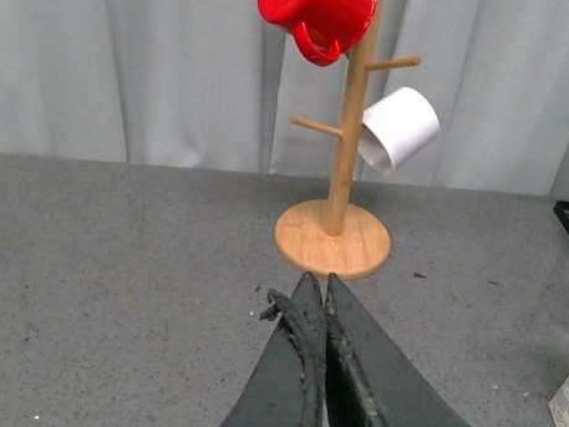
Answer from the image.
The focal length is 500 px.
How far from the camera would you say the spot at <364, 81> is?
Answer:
The spot at <364, 81> is at a depth of 45.4 cm.
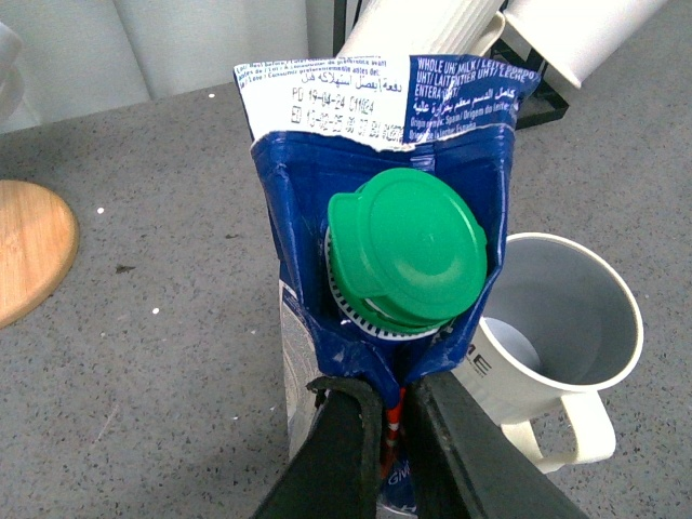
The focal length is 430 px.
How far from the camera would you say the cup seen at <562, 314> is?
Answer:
The cup seen at <562, 314> is at a depth of 24.6 cm.
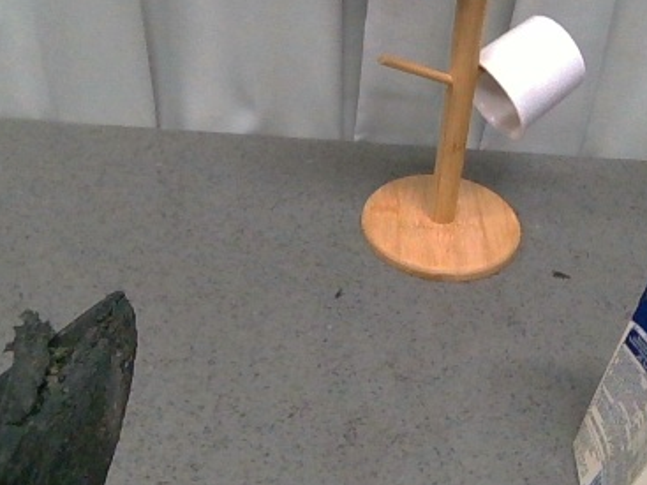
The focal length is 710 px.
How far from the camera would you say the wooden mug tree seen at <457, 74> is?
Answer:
The wooden mug tree seen at <457, 74> is at a depth of 48.8 cm.
